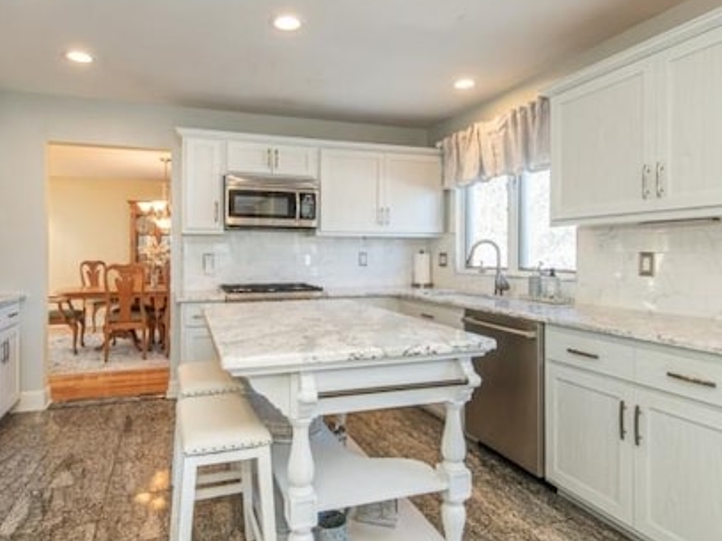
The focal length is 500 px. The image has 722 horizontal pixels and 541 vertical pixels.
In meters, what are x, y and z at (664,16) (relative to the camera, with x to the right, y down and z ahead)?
(1.52, -1.29, 2.67)

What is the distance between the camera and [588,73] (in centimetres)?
264

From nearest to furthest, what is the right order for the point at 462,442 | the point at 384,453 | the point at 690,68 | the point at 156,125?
the point at 462,442 → the point at 690,68 → the point at 384,453 → the point at 156,125

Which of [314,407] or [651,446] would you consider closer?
[314,407]

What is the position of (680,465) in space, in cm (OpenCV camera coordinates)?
(117, 72, 195)

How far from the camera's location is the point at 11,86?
3.54 m

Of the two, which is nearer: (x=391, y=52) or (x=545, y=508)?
(x=545, y=508)

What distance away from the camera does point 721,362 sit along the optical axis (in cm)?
181

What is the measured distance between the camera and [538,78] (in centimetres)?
351

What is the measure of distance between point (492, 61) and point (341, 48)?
98cm

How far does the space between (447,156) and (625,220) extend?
2.15m

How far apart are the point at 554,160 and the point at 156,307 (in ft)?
15.2

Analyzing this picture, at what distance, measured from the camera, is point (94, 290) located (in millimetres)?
6203

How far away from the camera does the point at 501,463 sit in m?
2.96

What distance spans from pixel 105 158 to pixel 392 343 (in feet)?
20.9

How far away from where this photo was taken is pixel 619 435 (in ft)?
7.20

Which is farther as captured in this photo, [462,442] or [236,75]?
[236,75]

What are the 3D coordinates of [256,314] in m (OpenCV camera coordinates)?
(-0.50, 0.21, 2.34)

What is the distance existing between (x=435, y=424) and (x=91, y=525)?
2.27 metres

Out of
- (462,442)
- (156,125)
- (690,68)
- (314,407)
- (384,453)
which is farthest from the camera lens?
(156,125)

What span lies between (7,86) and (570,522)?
452cm

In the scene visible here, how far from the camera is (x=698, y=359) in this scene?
1884 millimetres

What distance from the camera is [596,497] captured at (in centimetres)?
231
